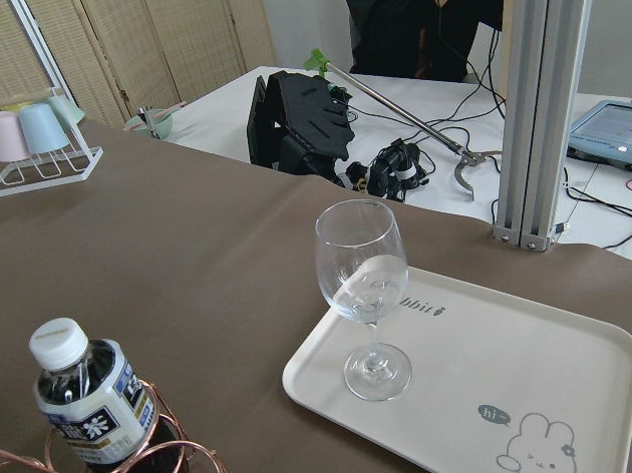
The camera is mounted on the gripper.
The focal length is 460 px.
[request] please estimate depth for the surface at 421,157
[reply] 100.7 cm
[request] Estimate how far the surface at 490,279 lies from the surface at 74,201 in the physical scene.
[reply] 76.8 cm
[request] Need depth of the surface at 323,230 from the camera.
[reply] 37.4 cm
[request] When you look at this photo, can you tell me which of the two, the surface at 252,443 or the surface at 51,240, is positioned farther away from the camera that took it?
[reply] the surface at 51,240
